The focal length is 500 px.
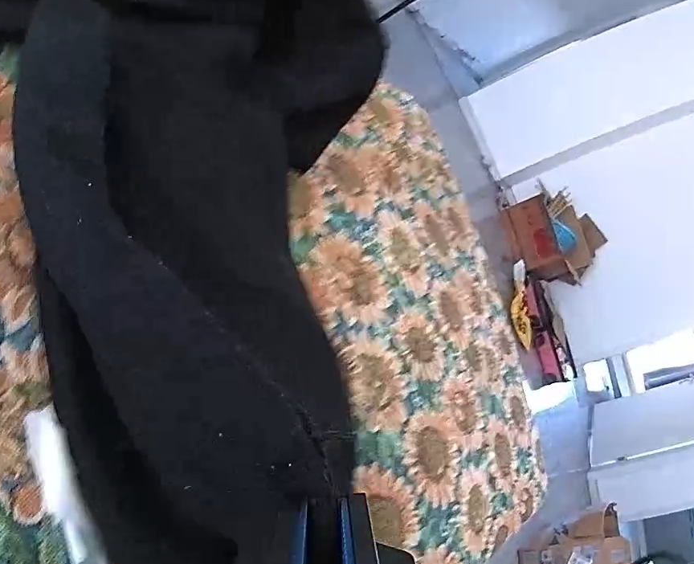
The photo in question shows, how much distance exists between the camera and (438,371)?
0.441 metres

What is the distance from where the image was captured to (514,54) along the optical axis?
4.038 meters

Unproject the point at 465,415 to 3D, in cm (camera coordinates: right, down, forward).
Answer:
(11.4, 12.4, 44.9)

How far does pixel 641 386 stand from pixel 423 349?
368.3 centimetres

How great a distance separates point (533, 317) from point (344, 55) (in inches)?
115.55

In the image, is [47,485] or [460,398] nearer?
[47,485]

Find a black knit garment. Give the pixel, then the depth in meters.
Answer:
(167, 193), 0.228 meters

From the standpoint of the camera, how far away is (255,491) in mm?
139

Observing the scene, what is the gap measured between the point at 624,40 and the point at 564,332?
2.333 metres

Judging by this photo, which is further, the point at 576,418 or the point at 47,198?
the point at 576,418

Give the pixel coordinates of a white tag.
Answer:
[63,490]

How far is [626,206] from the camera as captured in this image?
308.1 centimetres

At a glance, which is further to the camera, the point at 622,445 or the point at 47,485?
the point at 622,445

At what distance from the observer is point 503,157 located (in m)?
3.725

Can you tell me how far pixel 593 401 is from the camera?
11.529ft

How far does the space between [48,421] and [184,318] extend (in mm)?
83

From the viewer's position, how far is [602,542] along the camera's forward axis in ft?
5.977

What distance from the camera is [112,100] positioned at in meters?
0.223

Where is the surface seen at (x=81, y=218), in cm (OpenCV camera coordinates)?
(-9.9, -2.8, 16.7)
